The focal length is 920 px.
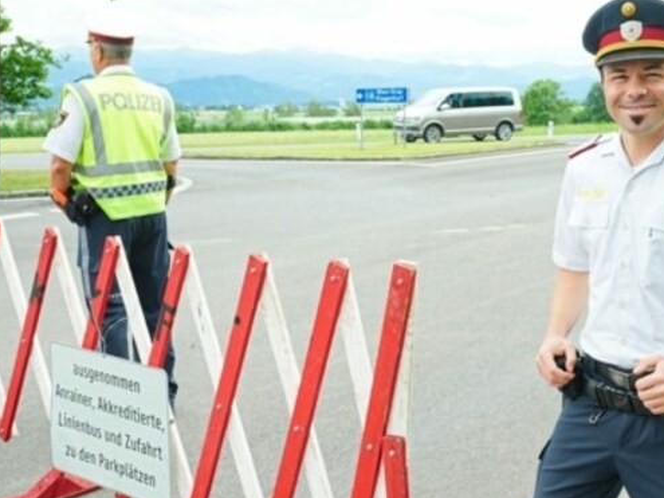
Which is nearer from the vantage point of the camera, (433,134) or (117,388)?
(117,388)

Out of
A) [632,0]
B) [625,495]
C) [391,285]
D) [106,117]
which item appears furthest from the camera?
[106,117]

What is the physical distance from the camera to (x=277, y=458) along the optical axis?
443 cm

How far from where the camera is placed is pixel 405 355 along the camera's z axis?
2693mm

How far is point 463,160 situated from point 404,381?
22.1m

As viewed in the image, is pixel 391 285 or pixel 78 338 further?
pixel 78 338

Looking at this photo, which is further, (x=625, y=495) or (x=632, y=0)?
(x=625, y=495)

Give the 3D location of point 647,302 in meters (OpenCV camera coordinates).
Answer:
(0.77, 0.13, 2.23)

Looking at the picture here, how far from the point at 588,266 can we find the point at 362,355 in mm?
777

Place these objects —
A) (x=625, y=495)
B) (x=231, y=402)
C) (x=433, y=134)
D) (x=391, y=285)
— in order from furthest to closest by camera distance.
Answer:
(x=433, y=134) → (x=625, y=495) → (x=231, y=402) → (x=391, y=285)

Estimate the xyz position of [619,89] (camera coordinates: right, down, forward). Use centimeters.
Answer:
(70, -39, 224)

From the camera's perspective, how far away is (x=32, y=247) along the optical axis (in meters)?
10.8

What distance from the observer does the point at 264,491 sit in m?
4.08

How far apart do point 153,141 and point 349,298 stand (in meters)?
2.41

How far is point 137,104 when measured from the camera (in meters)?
4.86

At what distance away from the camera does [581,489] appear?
7.72 ft

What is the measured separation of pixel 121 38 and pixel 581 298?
10.1 ft

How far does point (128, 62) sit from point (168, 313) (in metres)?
1.92

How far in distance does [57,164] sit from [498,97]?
31317 millimetres

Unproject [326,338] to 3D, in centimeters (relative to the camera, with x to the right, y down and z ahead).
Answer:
(-2, 28, 289)

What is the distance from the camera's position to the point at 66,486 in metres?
4.12

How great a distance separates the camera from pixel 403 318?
103 inches

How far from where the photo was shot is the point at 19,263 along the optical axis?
968 cm
